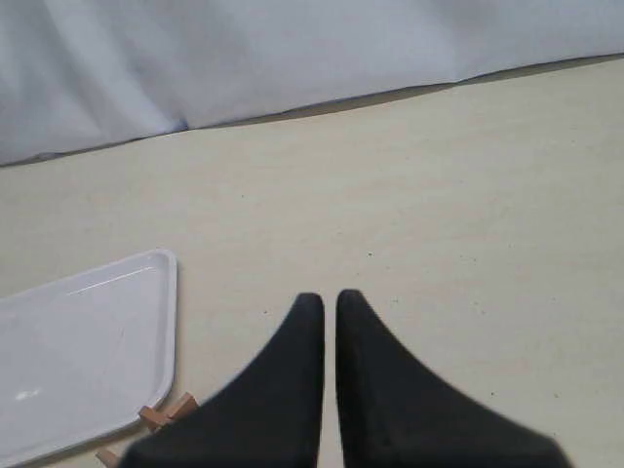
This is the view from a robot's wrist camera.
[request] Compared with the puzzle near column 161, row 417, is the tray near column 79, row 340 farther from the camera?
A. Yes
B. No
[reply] A
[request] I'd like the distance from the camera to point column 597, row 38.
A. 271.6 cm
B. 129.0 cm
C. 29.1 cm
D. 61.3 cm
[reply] D
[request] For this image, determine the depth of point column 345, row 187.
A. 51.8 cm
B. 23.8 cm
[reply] A
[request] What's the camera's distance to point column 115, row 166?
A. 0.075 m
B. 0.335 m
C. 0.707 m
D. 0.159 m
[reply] C
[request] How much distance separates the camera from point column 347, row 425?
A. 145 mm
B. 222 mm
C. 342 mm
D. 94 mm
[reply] D
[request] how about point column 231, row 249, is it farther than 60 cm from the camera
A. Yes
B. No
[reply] B
